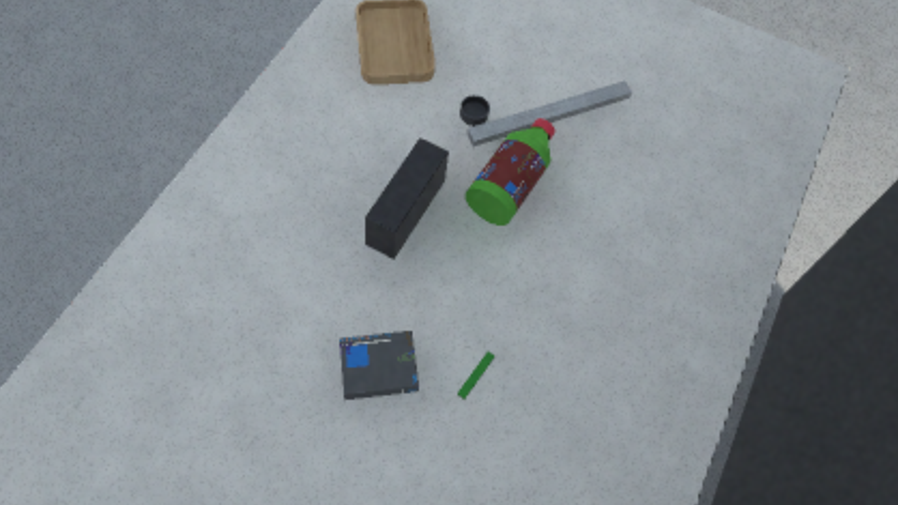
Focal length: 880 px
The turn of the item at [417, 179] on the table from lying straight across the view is 62 deg.
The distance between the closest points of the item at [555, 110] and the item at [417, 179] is 6.6 cm.
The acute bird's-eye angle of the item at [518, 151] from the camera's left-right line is 58 deg.
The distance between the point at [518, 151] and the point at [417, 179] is 13.2 cm.
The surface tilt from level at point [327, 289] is 0 deg.
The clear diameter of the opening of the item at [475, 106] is 3.5 cm.
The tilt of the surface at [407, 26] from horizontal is 0 deg.
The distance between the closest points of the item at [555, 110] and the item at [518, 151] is 1.5 cm.
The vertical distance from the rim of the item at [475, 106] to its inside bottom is 1.3 cm.
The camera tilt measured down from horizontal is 63 deg.
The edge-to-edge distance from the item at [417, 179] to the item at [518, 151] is 3.7 cm.
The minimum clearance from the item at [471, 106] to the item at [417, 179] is 9.3 cm.
